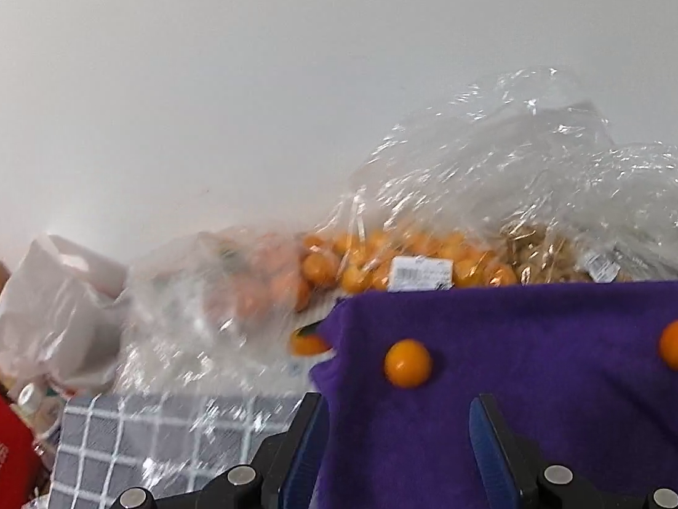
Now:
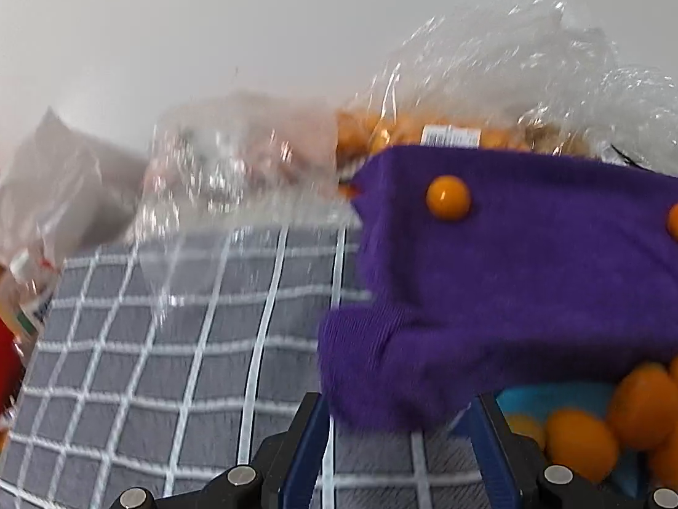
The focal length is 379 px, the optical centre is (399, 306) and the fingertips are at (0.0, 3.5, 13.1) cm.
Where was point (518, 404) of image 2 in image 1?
out of view
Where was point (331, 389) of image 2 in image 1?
out of view
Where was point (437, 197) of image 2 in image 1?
[394, 367]
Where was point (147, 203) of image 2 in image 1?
[131, 348]
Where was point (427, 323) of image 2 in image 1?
out of view
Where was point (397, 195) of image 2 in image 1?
[351, 369]
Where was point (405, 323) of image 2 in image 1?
out of view
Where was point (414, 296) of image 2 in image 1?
[364, 489]
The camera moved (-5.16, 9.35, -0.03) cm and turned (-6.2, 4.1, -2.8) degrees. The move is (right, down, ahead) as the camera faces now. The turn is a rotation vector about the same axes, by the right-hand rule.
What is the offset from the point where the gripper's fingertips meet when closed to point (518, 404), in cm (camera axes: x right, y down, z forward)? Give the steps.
In image 1: out of view, so can't triangulate
Estimated depth ≈ 18.6 cm
Right of the camera ≈ 6.2 cm
Down from the camera ≈ 5.1 cm
Offset = (right, down, depth) - fingertips = (6.2, 5.1, 18.6) - (0.0, 3.5, 13.1) = (6.2, 1.6, 5.5) cm
Is that point where the fingertips would close? no
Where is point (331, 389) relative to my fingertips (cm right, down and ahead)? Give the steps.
In image 1: out of view, so can't triangulate
Estimated depth ≈ 17.7 cm
Right of the camera = (x - centre x) × depth / focal length = (331 - 399) × 17.7 / 379 = -3.2 cm
Down from the camera = (y - centre y) × depth / focal length = (389 - 306) × 17.7 / 379 = 3.9 cm
Offset = (right, down, depth) - fingertips = (-3.2, 3.9, 17.7) - (0.0, 3.5, 13.1) = (-3.2, 0.4, 4.6) cm
Is that point where the fingertips would close? no
